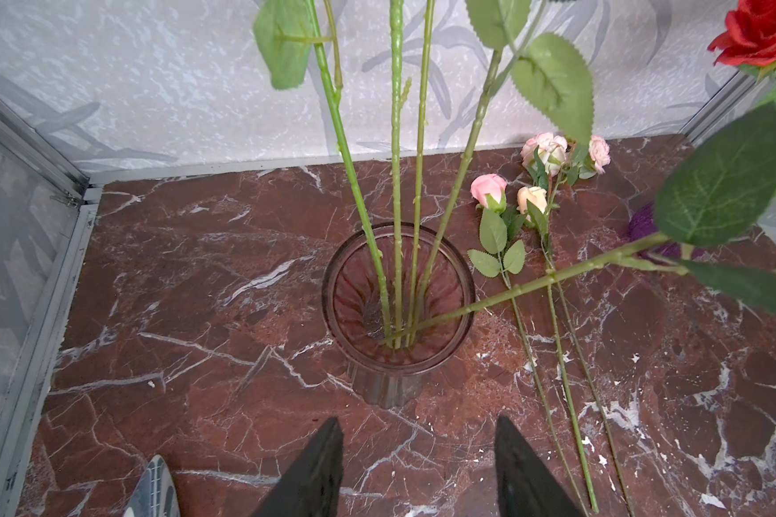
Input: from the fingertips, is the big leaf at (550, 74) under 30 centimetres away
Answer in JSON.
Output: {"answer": true}
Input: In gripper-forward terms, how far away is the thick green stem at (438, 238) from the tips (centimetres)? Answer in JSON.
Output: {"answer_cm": 13}
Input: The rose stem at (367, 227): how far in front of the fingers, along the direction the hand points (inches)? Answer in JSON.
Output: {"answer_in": 5}
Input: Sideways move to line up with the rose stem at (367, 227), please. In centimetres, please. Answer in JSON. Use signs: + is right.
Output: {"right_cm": -3}
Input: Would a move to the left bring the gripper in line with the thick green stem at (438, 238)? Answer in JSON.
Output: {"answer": false}
